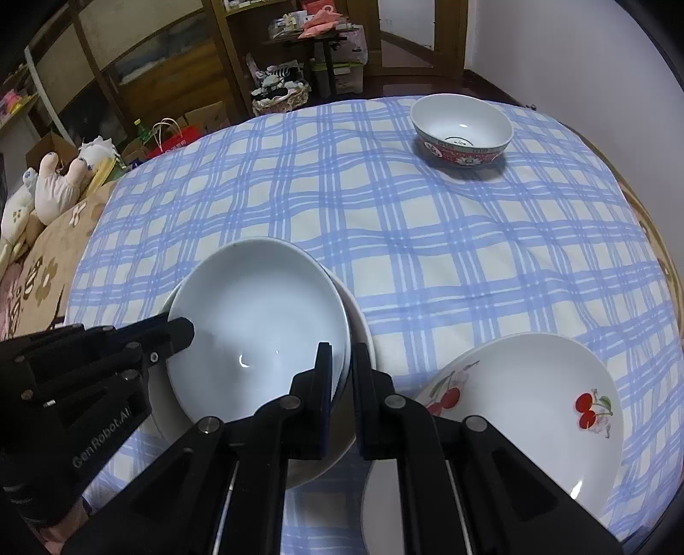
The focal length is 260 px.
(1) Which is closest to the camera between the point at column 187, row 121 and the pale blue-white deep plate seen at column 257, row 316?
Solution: The nearer one is the pale blue-white deep plate seen at column 257, row 316.
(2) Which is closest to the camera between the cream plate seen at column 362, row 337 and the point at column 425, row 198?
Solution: The nearer one is the cream plate seen at column 362, row 337.
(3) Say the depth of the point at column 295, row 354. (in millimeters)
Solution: I'd say 151 millimeters.
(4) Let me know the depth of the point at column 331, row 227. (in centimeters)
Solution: I'd say 21.5 centimeters.
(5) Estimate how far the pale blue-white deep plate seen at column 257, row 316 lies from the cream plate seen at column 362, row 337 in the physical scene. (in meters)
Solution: It's about 0.069 meters.
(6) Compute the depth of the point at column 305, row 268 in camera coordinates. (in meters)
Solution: Its depth is about 0.130 meters.
